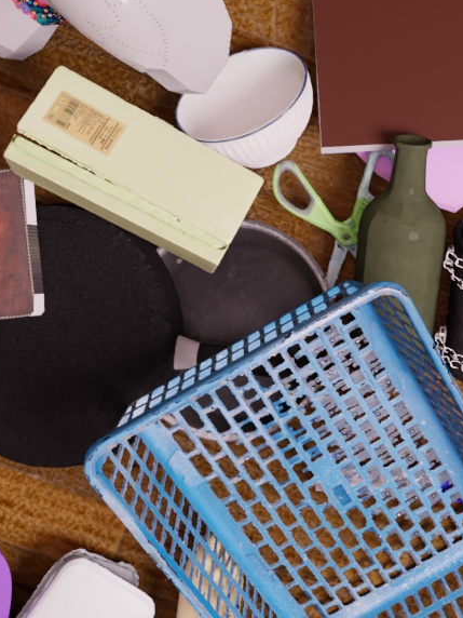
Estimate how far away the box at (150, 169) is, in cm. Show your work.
Opposite edges: (25, 112), (238, 228)
Actual size ≈ 19.5 cm
Apparent size = √((238 − 25)² + (228 − 112)²) = 243 px
Focal length ≈ 990 px
Distance = focal length × actual size ÷ apparent size = 990 × 19.5 ÷ 243 = 79.4 cm
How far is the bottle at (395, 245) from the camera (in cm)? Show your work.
Opposite edges: (403, 134), (429, 331)
Actual size ≈ 16.5 cm
Apparent size = √((429 − 403)² + (331 − 134)²) = 199 px
Distance = focal length × actual size ÷ apparent size = 990 × 16.5 ÷ 199 = 82.1 cm
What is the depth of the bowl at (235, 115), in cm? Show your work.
Opposite edges: (176, 107), (312, 107)
Actual size ≈ 11.6 cm
Apparent size = 312 − 176 = 136 px
Distance = focal length × actual size ÷ apparent size = 990 × 11.6 ÷ 136 = 84.4 cm
